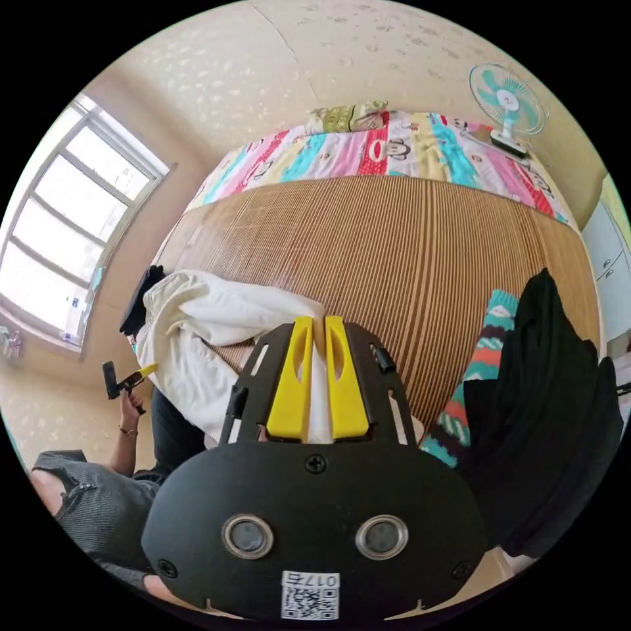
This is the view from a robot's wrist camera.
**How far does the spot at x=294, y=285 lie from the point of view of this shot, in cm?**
~46.3 cm

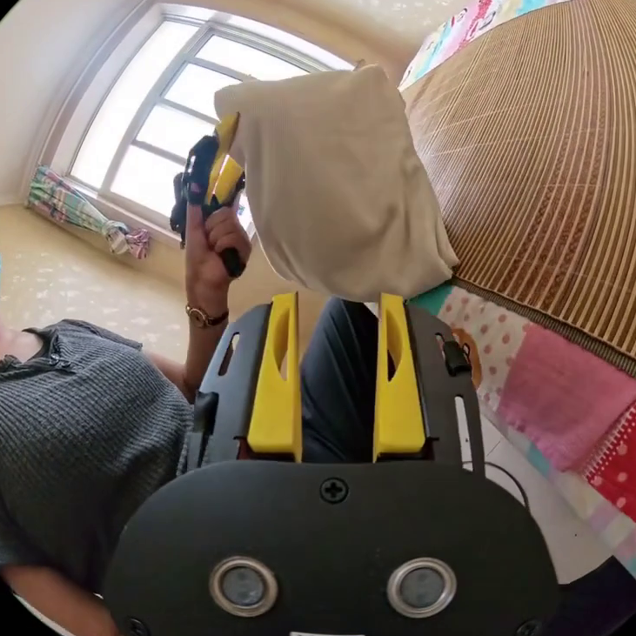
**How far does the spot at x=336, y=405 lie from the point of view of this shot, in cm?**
~42.5 cm

